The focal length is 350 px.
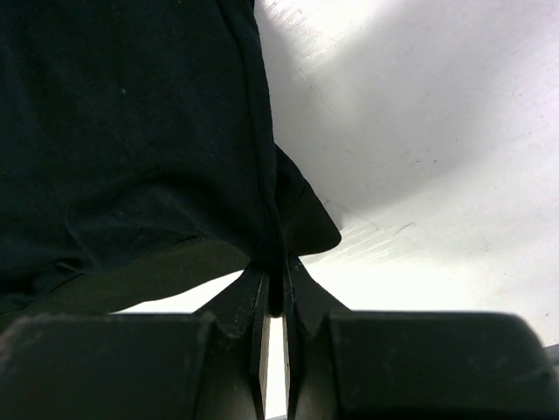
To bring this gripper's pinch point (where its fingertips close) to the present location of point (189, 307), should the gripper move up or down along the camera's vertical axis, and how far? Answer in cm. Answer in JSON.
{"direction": "down", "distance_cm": 3.9}

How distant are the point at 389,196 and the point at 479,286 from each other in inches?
2.83

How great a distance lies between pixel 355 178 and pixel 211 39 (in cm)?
7.5

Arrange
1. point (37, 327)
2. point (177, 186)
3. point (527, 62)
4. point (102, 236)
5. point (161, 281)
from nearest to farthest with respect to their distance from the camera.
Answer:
1. point (37, 327)
2. point (527, 62)
3. point (177, 186)
4. point (102, 236)
5. point (161, 281)

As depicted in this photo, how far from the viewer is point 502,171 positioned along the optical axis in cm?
13.4

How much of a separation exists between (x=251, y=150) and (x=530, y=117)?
0.102 meters

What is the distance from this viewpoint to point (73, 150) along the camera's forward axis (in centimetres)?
14.0

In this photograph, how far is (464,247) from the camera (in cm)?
15.6

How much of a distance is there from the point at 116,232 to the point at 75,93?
0.064m

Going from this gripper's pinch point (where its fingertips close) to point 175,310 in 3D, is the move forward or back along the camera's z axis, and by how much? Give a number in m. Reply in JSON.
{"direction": "forward", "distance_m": 0.056}

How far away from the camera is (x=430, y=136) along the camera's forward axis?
0.129 meters

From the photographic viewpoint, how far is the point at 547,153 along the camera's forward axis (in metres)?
0.128

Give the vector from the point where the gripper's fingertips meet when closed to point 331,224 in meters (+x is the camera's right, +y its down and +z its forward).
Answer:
(0.027, -0.012, 0.006)

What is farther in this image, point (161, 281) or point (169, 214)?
point (161, 281)

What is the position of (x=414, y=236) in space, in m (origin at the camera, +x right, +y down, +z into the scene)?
(0.062, 0.013, 0.155)

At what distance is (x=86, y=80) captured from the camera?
125mm

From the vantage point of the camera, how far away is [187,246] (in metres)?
0.166

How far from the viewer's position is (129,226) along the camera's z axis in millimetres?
157

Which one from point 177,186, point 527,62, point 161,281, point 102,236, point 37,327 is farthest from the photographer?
point 161,281

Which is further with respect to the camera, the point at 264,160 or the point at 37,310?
the point at 37,310

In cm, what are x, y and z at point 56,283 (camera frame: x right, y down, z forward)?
(-12.4, 4.2, 19.0)

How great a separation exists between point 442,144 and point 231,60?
8.4cm

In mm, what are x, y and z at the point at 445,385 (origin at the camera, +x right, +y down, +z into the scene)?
(14, 15, 29)

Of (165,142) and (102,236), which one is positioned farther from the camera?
(102,236)

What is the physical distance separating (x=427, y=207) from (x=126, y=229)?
0.447 feet

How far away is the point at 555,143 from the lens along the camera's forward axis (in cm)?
12.6

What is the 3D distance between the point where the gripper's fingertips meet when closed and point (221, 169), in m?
0.042
